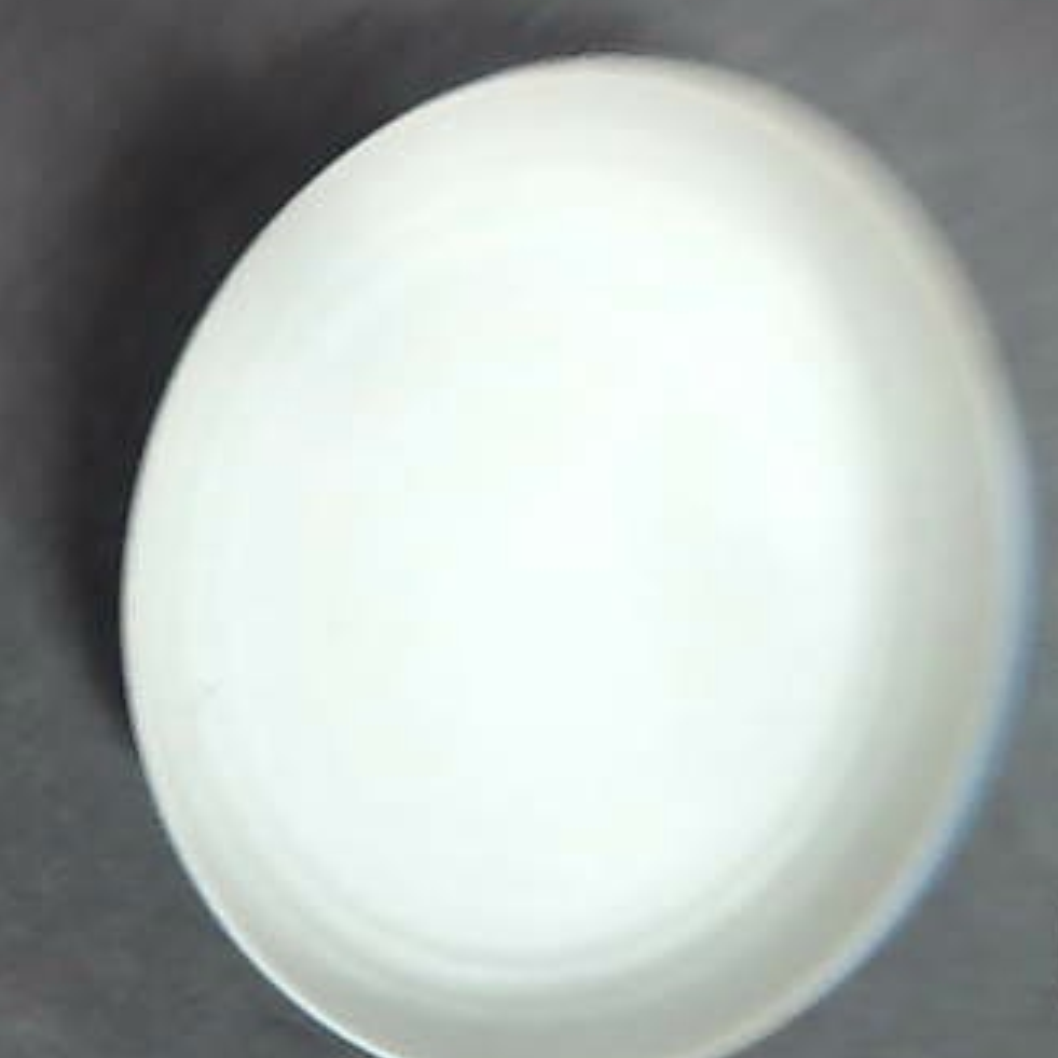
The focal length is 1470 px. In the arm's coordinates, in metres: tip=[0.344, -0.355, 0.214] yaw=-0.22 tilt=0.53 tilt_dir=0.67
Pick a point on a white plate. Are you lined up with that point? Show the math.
White plate: at (577, 609)
Spot straight below the gripper: (234, 766)
Gap right in the image ≈ 0.076 m
Gap up in the image ≈ 0.030 m
Image right, in the arm's axes = (cos(yaw), sin(yaw)) = (cos(-0.22), sin(-0.22)) = (0.976, -0.218)
Image up, in the arm's axes = (-sin(yaw), cos(yaw)) = (0.218, 0.976)
Move = gap right × image right + gap up × image up = 0.076 × (0.976, -0.218) + 0.030 × (0.218, 0.976) = (0.081, 0.013) m
Target = tip + move = (0.344, -0.355) + (0.081, 0.013) = (0.425, -0.342) m
Length of the move = √(0.081² + 0.013²) = 0.082 m
Lined up (within 0.02 m)? 0.082 ≥ 0.02, so no
